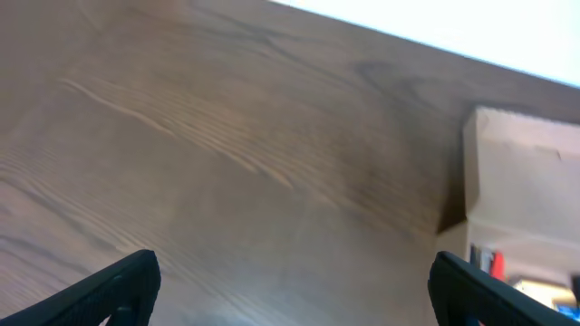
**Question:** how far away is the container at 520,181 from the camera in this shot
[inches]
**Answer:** That's 13.1 in.

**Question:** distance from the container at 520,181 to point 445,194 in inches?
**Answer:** 3.9 in

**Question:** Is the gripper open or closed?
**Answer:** The gripper is open, with its two fingers wide apart.

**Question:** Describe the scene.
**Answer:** A blurry brown, wood-grained surface fills most of the view, with a bright white area along the upper right edge. At the right is a pale open box holding a few small items, one of them red. Two dark gripper fingers reach in from the bottom corners.

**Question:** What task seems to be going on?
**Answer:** It isn't clear, but the gripper may be about to pick something from the open box or put something into it.

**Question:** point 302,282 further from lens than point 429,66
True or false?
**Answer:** False.

